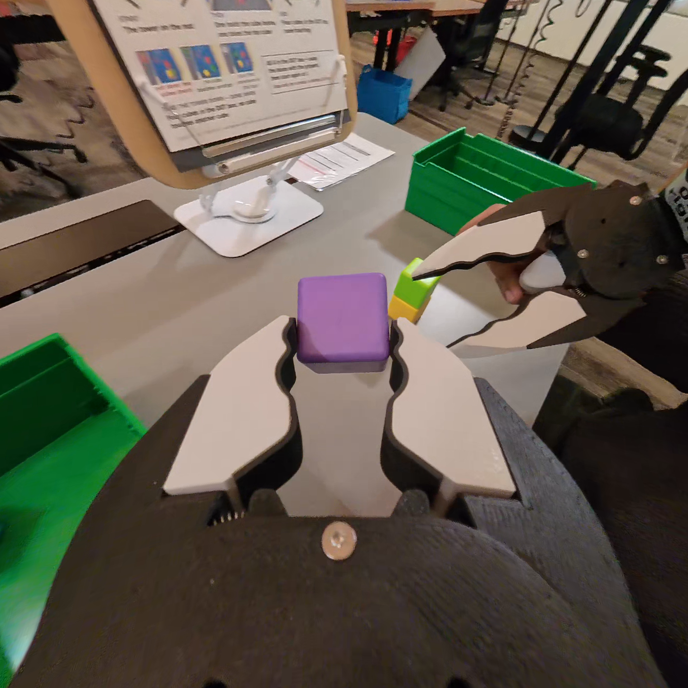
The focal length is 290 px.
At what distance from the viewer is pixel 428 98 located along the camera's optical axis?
10.244 ft

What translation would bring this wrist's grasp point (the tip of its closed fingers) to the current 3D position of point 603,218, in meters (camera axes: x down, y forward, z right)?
(-0.071, 0.041, 0.168)

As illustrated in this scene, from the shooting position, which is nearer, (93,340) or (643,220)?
(643,220)

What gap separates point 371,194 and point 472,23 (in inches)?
137.38

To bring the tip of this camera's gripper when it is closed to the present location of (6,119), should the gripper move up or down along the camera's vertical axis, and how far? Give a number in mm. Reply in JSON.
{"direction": "up", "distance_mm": 1489}

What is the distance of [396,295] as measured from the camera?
0.389m

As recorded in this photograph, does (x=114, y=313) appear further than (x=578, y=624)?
Yes

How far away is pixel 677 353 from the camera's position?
290 millimetres

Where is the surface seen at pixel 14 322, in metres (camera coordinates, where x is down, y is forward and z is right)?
(-0.026, 0.348, -0.397)

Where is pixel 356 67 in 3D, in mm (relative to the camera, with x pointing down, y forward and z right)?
(-3386, 3535, 151)

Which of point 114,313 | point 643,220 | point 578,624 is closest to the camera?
point 578,624

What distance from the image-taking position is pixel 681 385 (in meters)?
0.321

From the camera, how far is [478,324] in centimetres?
43.8

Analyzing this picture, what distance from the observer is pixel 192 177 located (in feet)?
1.086

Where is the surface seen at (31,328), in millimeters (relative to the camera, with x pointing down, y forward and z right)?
(-19, 346, -374)

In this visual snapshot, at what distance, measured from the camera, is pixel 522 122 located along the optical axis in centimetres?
310.7

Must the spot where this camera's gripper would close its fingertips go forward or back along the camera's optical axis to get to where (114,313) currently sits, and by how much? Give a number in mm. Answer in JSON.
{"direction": "forward", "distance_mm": 228}

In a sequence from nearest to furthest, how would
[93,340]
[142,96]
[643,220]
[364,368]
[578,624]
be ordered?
[578,624], [364,368], [643,220], [142,96], [93,340]

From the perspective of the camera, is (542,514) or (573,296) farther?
(573,296)

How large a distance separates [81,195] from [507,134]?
3.562 metres

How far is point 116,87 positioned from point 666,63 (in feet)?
24.063

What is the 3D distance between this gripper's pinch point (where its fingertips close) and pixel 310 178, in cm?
58.4

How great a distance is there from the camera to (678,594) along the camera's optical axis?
0.696 feet

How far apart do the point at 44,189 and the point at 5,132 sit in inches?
32.92

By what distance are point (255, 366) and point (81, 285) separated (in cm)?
44.7

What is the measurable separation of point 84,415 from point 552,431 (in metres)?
0.556

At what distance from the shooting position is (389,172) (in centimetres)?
67.3
